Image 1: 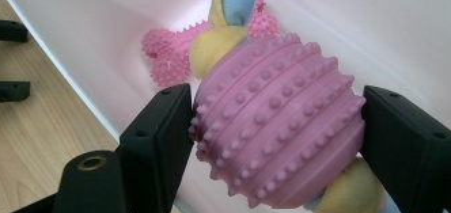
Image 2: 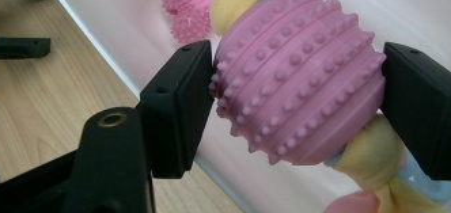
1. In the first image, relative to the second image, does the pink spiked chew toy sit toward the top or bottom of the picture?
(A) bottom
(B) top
(A)
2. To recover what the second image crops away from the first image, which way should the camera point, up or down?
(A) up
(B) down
(A)
